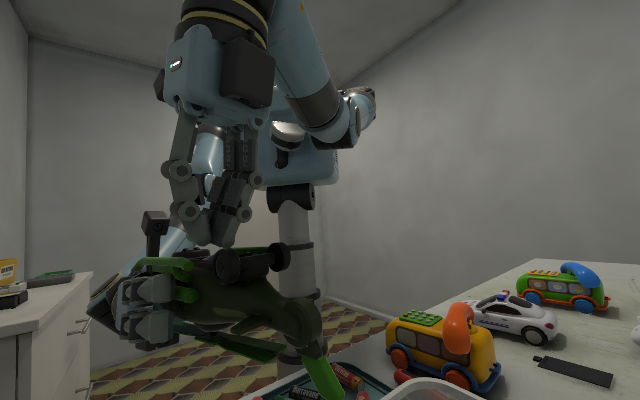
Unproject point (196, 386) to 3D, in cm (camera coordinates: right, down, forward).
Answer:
(-75.2, 113.5, 155.1)

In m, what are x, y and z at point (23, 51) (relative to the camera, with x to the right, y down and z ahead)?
(-2.005, -1.004, 1.723)

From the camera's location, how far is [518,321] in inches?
14.92

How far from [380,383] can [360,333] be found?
2.02m

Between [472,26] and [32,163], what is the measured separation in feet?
10.30

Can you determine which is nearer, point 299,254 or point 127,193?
point 299,254

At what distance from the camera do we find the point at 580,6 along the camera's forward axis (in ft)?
4.28

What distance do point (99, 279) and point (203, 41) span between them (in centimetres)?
241.8

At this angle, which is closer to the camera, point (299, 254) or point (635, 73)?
point (299, 254)

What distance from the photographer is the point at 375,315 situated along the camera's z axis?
237.9 cm

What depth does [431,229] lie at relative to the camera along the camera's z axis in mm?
1978

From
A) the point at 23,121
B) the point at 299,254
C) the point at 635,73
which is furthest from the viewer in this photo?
the point at 23,121

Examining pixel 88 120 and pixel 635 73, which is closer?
pixel 635 73

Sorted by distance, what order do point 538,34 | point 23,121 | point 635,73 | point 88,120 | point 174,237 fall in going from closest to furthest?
point 174,237, point 635,73, point 538,34, point 23,121, point 88,120

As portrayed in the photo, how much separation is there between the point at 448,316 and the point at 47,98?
8.983 ft

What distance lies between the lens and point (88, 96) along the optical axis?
1959 mm

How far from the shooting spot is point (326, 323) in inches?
92.38

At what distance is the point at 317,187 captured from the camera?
3138mm

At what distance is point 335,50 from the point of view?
2205 mm

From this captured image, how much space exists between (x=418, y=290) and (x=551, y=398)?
1.97 m

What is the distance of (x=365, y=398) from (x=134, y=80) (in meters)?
2.76

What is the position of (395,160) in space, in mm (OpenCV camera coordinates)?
(664, -347, 2242)

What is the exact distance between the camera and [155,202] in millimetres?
2139
